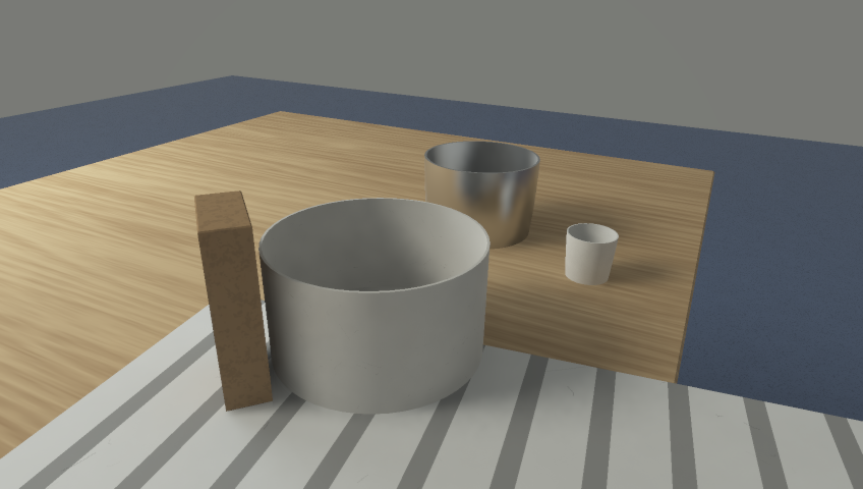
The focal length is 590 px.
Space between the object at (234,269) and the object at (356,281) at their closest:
5 millimetres
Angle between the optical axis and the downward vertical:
65°
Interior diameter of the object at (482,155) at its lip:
110 millimetres
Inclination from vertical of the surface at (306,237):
0°
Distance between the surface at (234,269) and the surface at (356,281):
166 millimetres
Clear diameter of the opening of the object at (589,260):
41 millimetres
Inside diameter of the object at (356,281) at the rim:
146 millimetres
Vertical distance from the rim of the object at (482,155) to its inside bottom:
75 millimetres
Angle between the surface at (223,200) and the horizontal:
0°
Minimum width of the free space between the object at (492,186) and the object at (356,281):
101 millimetres
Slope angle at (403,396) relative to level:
90°
